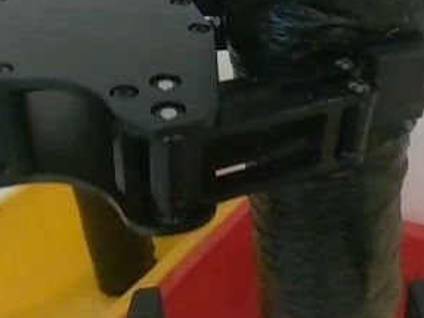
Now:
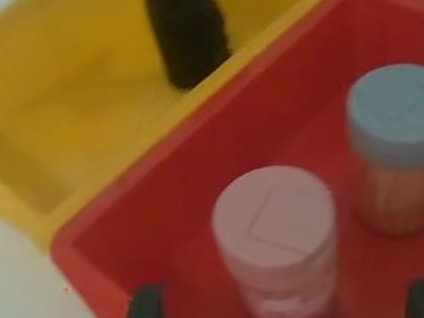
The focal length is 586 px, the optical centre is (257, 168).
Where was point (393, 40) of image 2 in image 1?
hidden
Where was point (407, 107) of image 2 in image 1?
hidden
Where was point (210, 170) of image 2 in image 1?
out of view
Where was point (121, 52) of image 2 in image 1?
[54, 269]
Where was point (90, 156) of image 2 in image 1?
out of view
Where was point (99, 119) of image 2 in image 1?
out of view
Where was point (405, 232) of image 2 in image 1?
out of view
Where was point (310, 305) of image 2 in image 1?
out of view
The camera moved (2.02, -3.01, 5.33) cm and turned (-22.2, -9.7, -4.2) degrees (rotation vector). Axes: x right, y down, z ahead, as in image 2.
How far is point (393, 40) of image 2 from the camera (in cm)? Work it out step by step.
Same point in image 1: hidden, so can't triangulate
Depth by eye ≈ 35.5 cm
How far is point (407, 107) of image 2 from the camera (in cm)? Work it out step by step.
Same point in image 1: hidden, so can't triangulate
Depth by eye ≈ 26.5 cm
